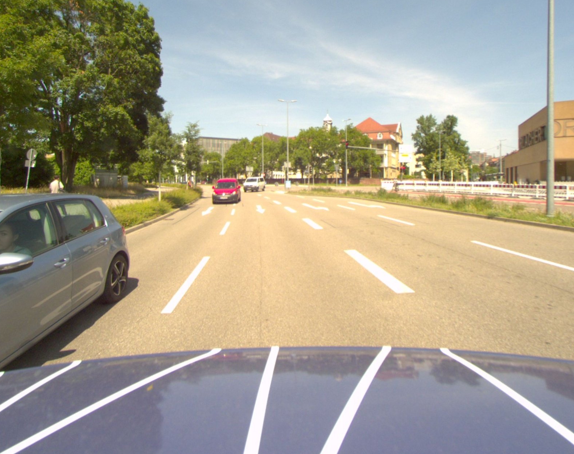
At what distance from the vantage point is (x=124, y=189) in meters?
35.6

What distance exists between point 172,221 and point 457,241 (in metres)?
11.1

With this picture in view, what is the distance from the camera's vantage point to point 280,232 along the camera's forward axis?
10877 mm

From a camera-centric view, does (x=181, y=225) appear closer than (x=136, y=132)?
Yes

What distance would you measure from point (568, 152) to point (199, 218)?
96.6 ft

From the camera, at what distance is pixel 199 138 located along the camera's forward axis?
2824cm

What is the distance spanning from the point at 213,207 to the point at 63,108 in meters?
12.8

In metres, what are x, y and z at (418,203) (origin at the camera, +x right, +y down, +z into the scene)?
(7.61, -1.41, 19.47)

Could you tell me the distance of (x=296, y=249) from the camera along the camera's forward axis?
8.19 metres

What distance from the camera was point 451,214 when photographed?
13.9 metres

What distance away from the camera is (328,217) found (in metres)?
14.6

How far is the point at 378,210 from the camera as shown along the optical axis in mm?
16930

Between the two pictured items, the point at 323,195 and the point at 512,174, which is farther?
the point at 512,174

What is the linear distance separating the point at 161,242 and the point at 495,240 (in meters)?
8.94

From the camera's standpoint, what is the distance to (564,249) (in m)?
7.53

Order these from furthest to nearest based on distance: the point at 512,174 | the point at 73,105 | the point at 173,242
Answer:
1. the point at 512,174
2. the point at 73,105
3. the point at 173,242

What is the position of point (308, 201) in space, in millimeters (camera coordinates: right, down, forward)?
(1497, -1898, 24061)

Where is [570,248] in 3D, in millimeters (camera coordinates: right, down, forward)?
(6241, 430, 7655)

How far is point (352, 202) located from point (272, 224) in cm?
1063

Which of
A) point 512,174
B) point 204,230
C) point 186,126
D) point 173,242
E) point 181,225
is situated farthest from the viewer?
point 512,174

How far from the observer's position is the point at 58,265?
3.24 metres

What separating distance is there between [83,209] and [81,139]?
22.3 m

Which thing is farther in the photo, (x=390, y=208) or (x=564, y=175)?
(x=564, y=175)
